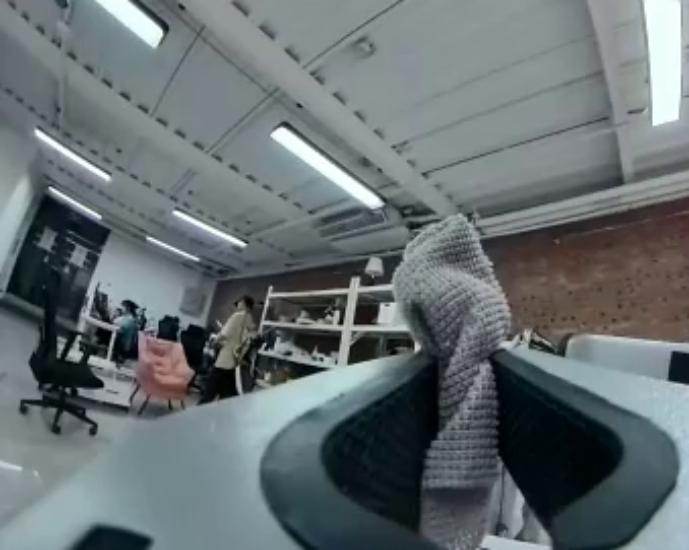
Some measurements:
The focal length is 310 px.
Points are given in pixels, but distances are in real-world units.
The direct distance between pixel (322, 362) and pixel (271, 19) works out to three hundred forty-seven centimetres.
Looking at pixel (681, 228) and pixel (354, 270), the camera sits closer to pixel (681, 228).
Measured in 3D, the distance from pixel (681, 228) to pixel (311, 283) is five hundred twenty centimetres.
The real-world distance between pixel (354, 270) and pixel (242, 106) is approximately two hundred eighty-three centimetres.
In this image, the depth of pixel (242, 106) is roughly two hundred sixty-eight centimetres.
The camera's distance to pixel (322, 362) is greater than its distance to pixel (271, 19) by two hundred sixteen centimetres.
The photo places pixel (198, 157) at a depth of three hundred fifty-eight centimetres.
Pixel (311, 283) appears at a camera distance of five hundred fifty centimetres.
